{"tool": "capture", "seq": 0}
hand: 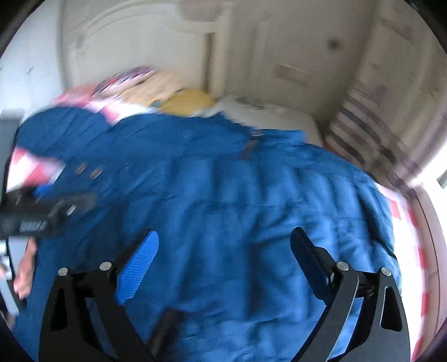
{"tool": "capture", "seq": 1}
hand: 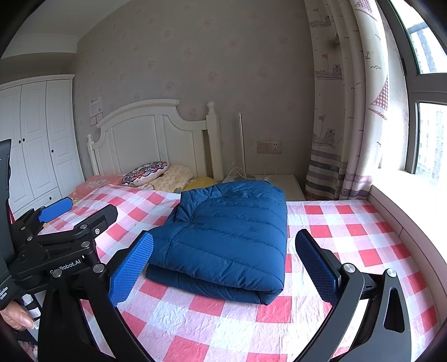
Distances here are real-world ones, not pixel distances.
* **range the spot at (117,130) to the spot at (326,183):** 175.5 centimeters
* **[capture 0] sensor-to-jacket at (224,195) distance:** 17.7 centimeters
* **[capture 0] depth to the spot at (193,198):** 17.3 centimeters
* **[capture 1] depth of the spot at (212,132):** 121.9 centimeters
